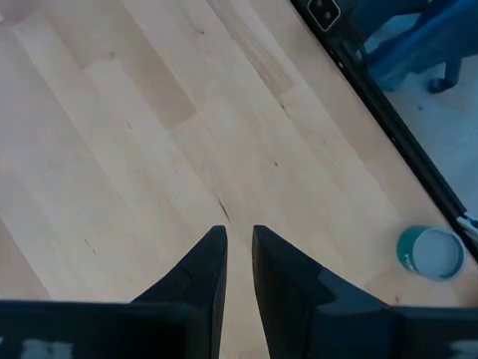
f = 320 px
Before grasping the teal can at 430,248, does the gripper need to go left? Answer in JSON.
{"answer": false}

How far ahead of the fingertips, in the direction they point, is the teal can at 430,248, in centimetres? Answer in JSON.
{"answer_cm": 23.8}

